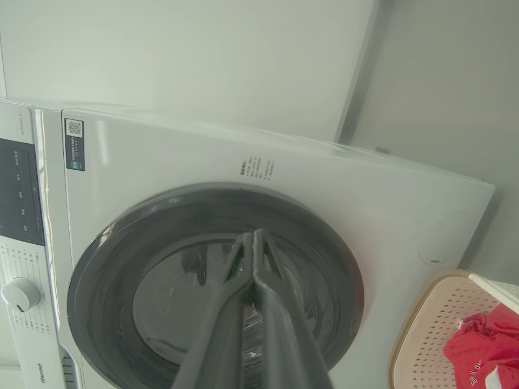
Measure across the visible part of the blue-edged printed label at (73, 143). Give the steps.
Physical span ≈ 6.5 cm
Endpoints: (73, 119), (75, 169)
Span in the image = √((75 - 73)² + (169 - 119)²) = 50 px
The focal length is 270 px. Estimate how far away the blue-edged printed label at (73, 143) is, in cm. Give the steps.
Distance from the camera = focal length · physical span / span in the image = 270 · 6.5 / 50 = 35.1 cm
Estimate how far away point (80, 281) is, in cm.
37.5
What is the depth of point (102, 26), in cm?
77.9
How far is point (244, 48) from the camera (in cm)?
84.6
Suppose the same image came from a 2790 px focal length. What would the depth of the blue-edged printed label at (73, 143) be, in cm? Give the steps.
Distance from the camera = focal length · physical span / span in the image = 2790 · 6.5 / 50 = 362.7 cm
